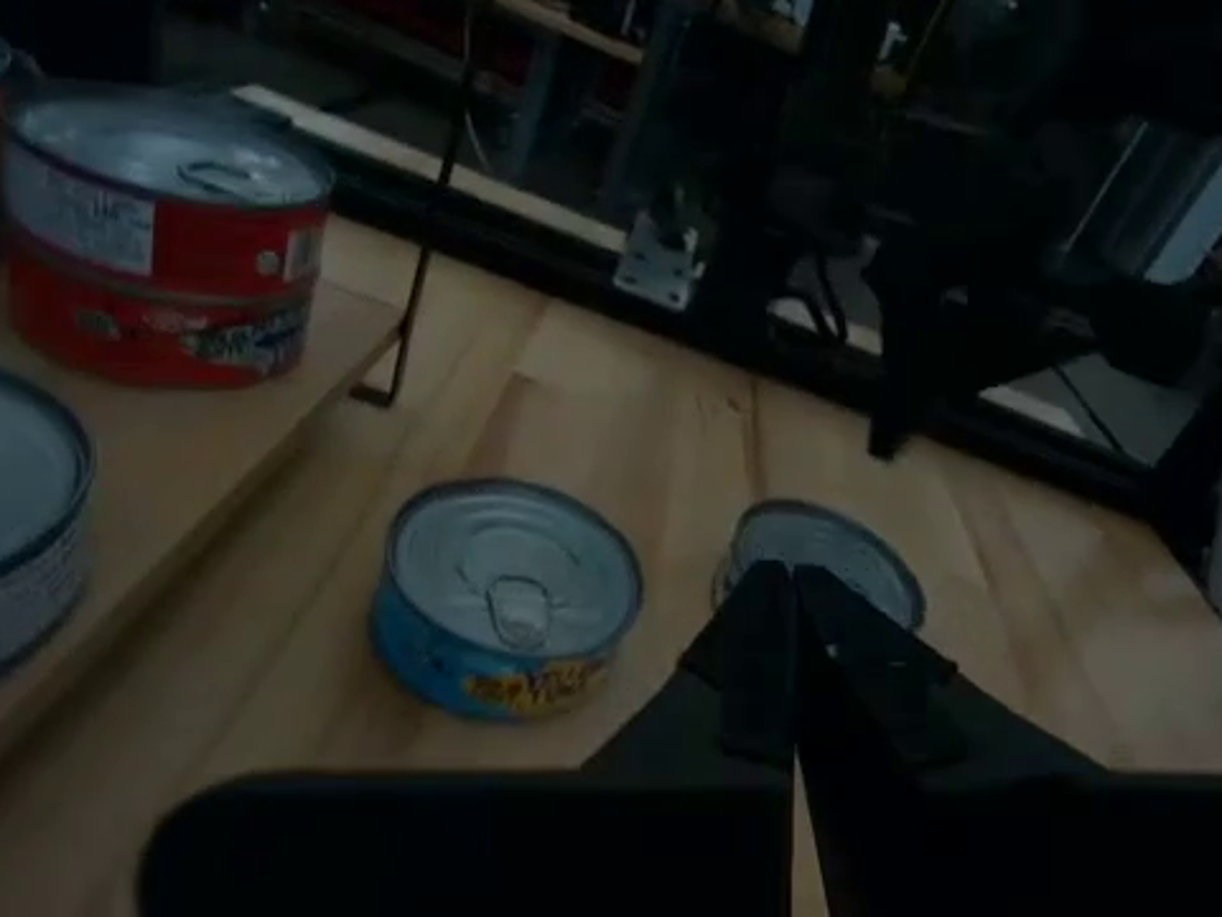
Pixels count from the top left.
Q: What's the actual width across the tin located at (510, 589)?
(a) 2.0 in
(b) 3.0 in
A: (b) 3.0 in
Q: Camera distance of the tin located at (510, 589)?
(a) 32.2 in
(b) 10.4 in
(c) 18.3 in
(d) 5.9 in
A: (b) 10.4 in
